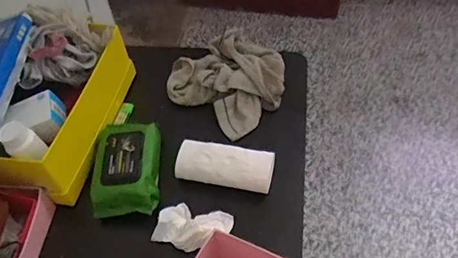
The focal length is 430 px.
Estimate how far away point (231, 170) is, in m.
0.662
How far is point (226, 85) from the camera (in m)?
0.771
